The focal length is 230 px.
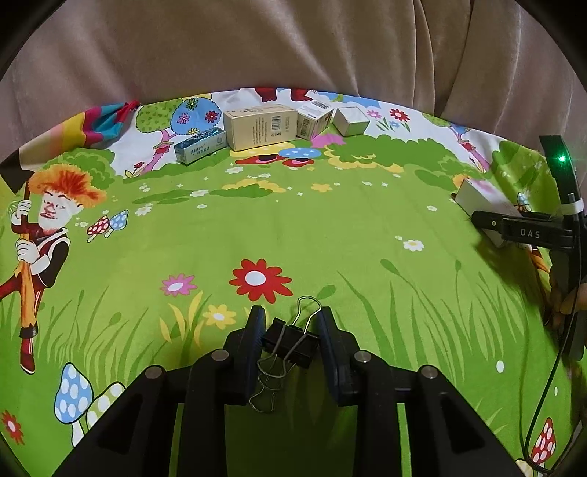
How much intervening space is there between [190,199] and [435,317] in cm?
23.7

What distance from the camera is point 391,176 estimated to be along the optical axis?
24.6 cm

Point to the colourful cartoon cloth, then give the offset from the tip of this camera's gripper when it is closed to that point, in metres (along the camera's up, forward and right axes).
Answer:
(294, 228), offset (0.055, 0.050, 0.004)

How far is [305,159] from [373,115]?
0.213 meters

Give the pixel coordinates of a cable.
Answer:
[543,396]

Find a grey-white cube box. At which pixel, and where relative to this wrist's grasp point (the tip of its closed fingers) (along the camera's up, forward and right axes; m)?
[350, 121], offset (0.239, 0.169, 0.095)

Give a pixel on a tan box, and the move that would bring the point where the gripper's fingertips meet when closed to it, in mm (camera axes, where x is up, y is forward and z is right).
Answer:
(262, 127), offset (205, 140, -36)

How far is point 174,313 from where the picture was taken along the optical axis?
0.418ft

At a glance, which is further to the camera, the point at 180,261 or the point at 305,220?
the point at 305,220

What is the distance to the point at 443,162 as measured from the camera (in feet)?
0.957

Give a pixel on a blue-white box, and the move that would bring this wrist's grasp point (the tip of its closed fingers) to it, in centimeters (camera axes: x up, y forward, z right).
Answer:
(200, 147), offset (17.4, 12.8, -11.7)

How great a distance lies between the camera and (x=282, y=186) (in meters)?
0.221

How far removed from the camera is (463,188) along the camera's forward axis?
203mm

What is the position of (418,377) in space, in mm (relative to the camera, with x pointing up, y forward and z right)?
(-46, 64, 47)

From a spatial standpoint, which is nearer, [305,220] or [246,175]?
[305,220]

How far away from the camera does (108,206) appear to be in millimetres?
208

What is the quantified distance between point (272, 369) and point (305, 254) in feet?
0.273

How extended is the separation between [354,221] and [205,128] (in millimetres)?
325

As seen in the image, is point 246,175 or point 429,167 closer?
point 246,175

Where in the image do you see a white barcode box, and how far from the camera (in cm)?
(314, 119), 28.1 cm

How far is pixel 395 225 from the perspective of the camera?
18.5 centimetres

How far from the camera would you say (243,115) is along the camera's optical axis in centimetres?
24.8

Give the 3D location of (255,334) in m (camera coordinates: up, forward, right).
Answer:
(-0.037, 0.097, -0.015)
